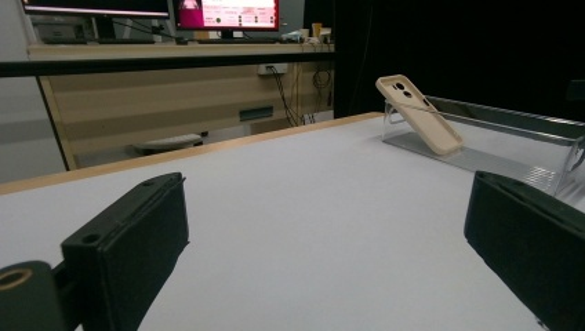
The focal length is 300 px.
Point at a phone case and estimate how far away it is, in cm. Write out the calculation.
Pixel: (417, 113)
Opposite edges: (384, 77), (455, 151)
Apparent size = sqrt((455 - 384)^2 + (151 - 77)^2) = 103 px
True size: about 17.4 cm
Depth = focal length * true size / apparent size = 300 * 17.4 / 103 = 50.7 cm
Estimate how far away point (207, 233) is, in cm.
28.2
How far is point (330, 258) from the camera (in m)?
0.251
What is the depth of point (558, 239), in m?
0.064
